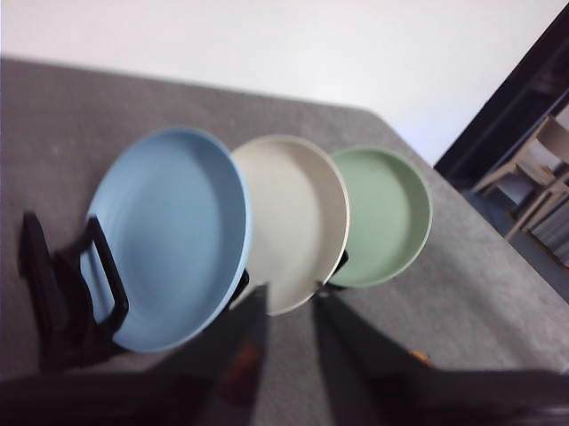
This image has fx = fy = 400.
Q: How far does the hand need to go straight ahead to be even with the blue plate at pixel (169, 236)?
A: The approach-axis offset between the TCP and the blue plate at pixel (169, 236) is 24.1 centimeters.
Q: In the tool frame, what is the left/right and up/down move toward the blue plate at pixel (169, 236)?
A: Aligning the claw with the blue plate at pixel (169, 236) in gripper coordinates takes 11.7 centimeters left and 8.5 centimeters down.
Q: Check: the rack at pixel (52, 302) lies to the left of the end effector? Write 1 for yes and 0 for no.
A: 1
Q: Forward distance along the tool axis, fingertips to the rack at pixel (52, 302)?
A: The gripper's remaining advance to be level with the rack at pixel (52, 302) is 15.1 centimeters.
